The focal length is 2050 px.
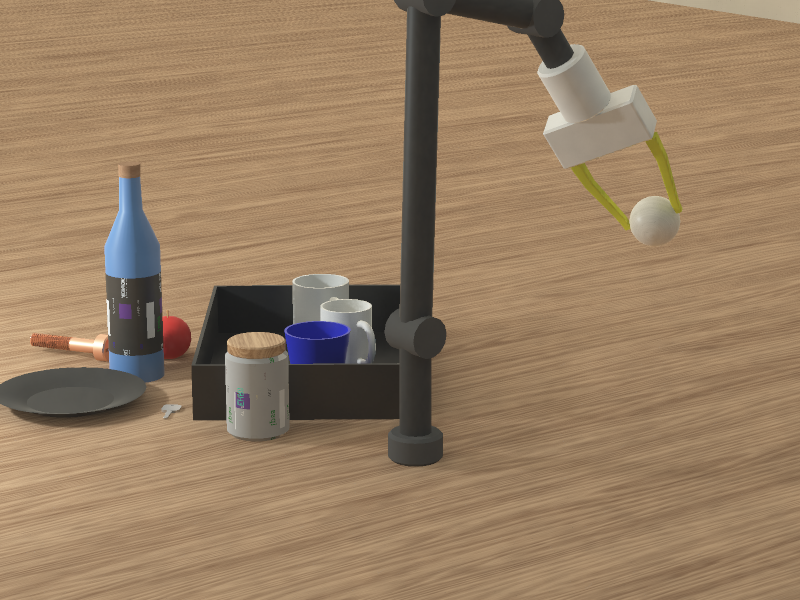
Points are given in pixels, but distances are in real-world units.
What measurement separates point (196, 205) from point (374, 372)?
4.305 feet

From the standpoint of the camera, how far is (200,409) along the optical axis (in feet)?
8.764

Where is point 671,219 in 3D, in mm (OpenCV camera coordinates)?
(355, -105, 2684)

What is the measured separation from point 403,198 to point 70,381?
0.629 meters

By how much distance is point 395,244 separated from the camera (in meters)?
3.594

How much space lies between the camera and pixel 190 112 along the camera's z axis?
4852 millimetres

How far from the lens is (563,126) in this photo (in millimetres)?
2628

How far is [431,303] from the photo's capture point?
2474 millimetres

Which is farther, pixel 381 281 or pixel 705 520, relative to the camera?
pixel 381 281

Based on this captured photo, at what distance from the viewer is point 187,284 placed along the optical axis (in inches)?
131.34

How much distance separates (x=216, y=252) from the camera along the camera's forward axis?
139.43 inches

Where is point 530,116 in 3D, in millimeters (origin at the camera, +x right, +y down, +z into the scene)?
(305, -429, 4792)

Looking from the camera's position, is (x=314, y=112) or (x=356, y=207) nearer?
(x=356, y=207)

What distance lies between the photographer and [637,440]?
259.6 cm

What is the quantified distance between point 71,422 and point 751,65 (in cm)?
326.2

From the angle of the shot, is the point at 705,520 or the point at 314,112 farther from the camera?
the point at 314,112

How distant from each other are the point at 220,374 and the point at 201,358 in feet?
0.336
